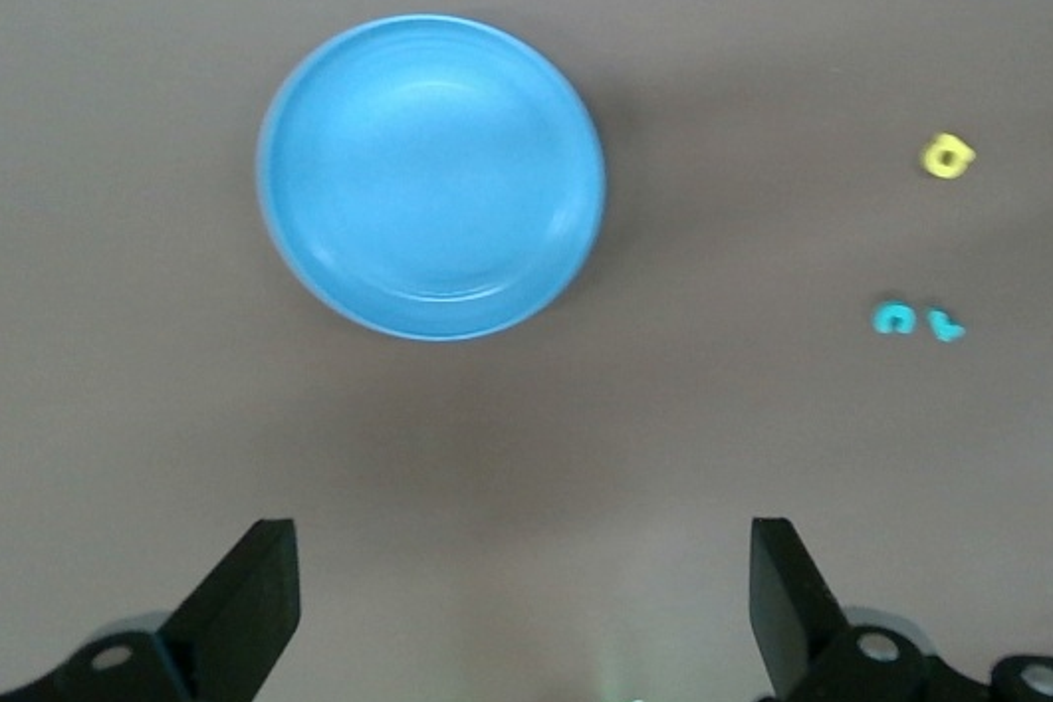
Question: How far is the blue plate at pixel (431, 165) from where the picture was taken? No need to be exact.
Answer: About 18 in.

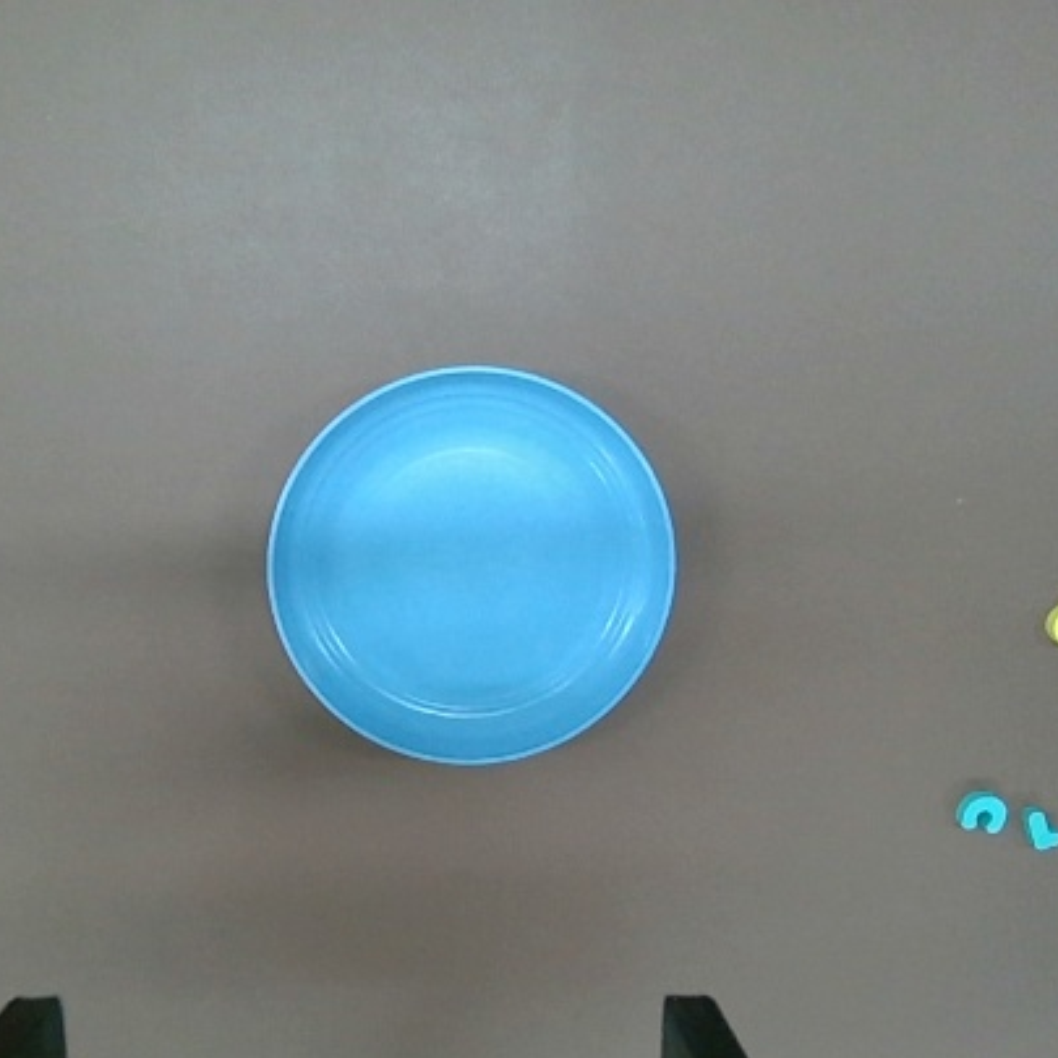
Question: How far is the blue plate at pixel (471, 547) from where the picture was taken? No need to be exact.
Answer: About 20 in.

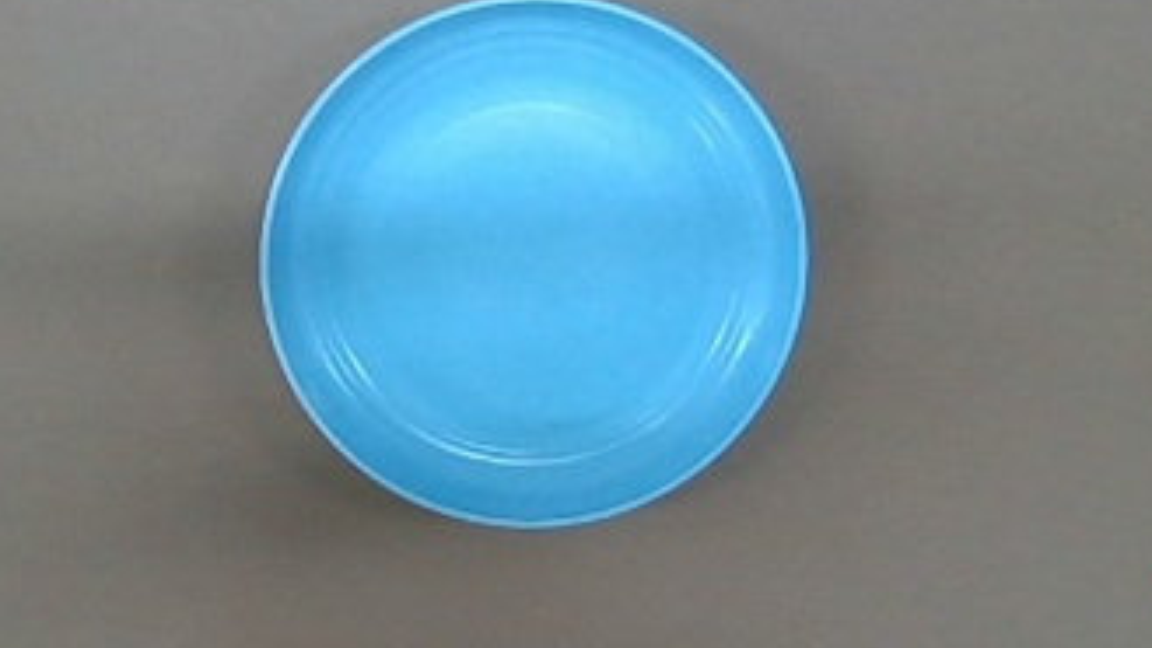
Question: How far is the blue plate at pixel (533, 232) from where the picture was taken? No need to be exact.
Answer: About 20 in.

